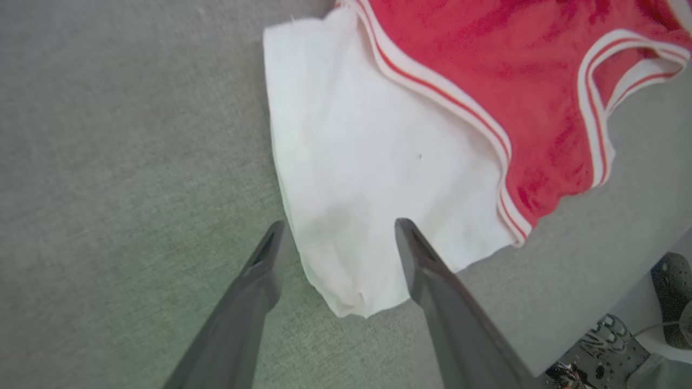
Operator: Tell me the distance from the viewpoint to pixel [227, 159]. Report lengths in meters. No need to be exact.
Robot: about 0.13 meters
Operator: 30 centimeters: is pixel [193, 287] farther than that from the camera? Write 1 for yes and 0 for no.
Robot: 0
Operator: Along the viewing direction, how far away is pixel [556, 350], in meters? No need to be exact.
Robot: about 0.18 meters
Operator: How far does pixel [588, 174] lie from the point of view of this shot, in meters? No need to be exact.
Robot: about 0.18 meters
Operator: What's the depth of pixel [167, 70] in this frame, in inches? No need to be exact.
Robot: about 5 inches
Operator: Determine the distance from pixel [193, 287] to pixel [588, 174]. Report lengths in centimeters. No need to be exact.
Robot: about 25 centimeters
